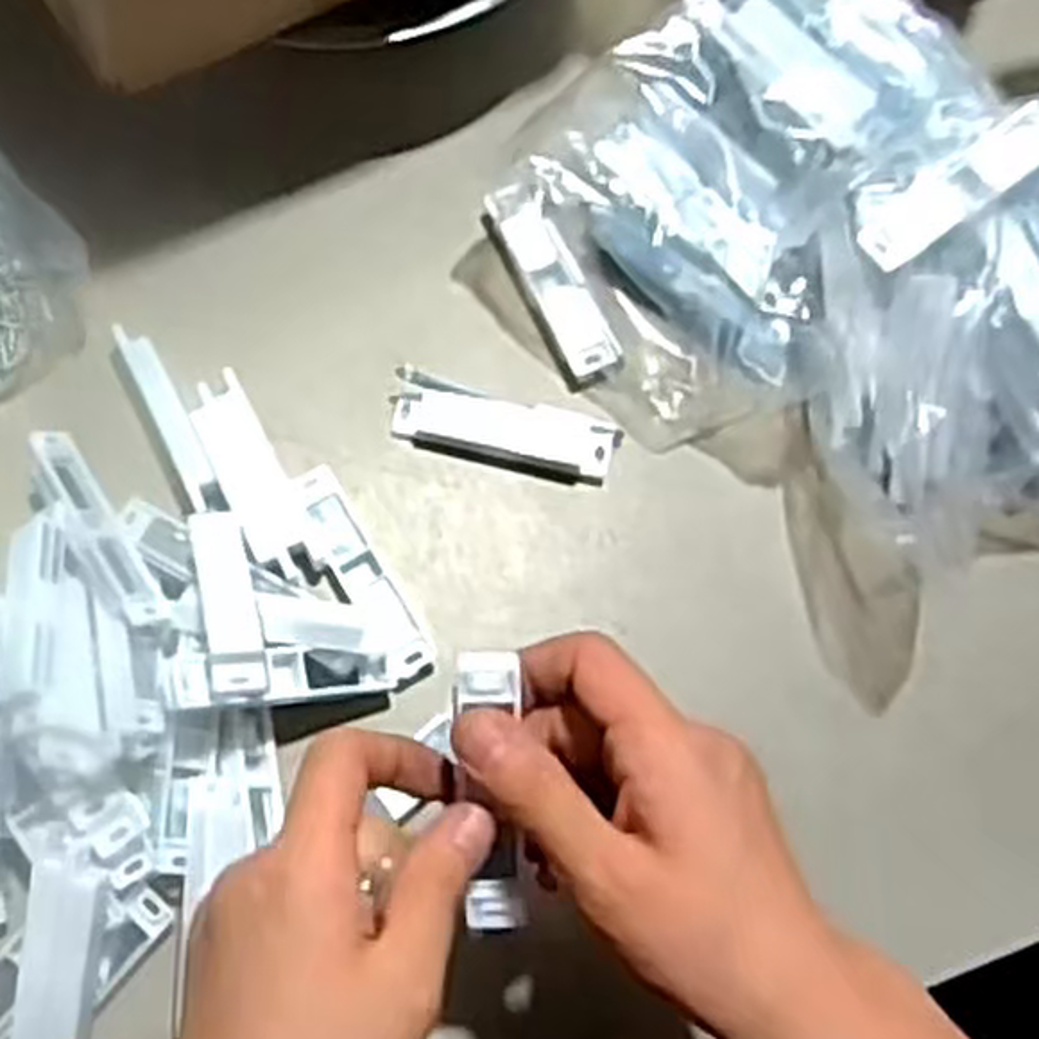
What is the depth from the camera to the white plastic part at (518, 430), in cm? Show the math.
Edges: (390, 405), (614, 455)
Real span across the view ≈ 9.9 cm
Span in the image = √((614 − 390)² + (455 − 405)²) = 230 px
Focal length ≈ 1340 px
Depth = focal length × real span / span in the image = 1340 × 9.9 / 230 = 57.7 cm
